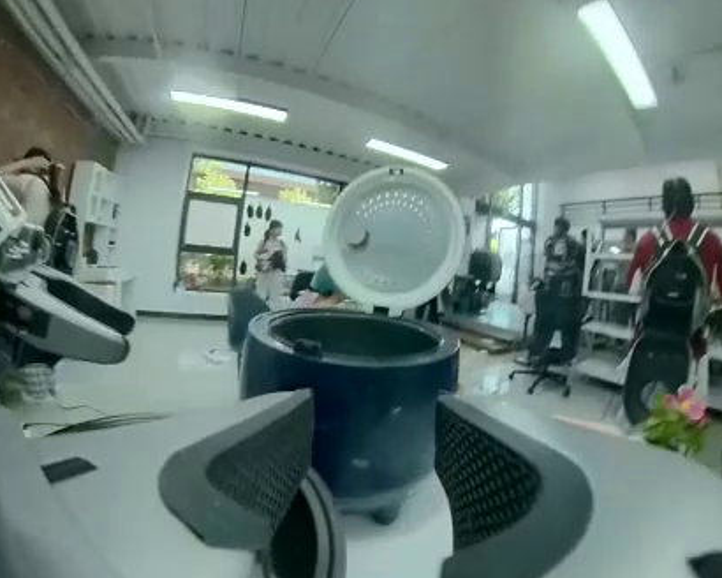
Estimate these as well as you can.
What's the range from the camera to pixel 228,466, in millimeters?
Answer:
Its depth is about 59 mm.
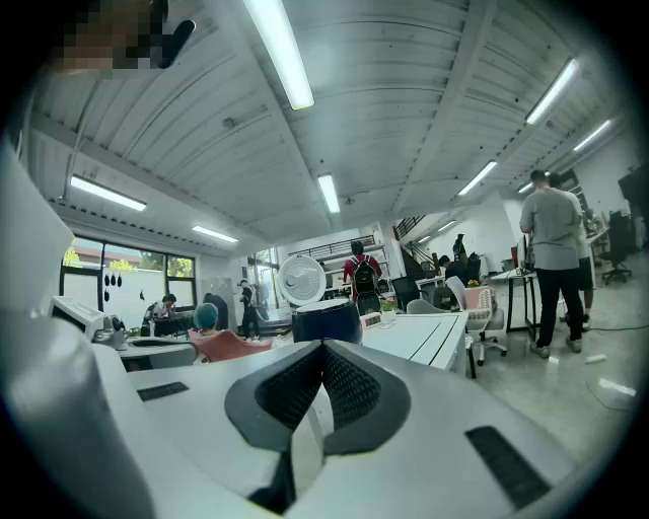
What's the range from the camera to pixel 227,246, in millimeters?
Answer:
Its depth is about 4380 mm.
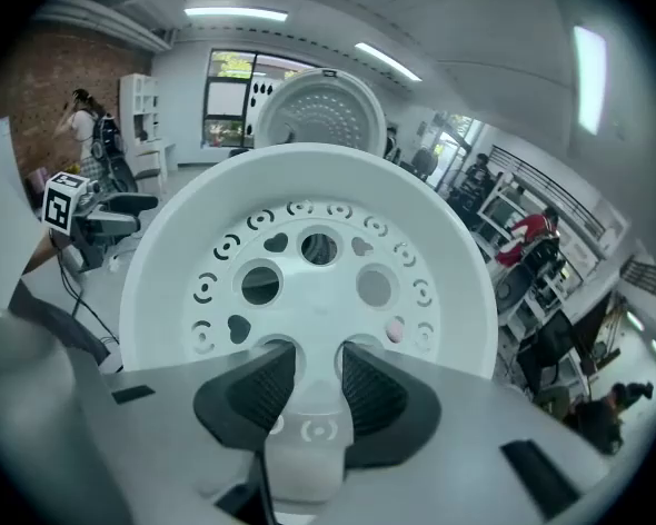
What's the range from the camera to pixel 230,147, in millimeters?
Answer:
Its depth is about 2962 mm.
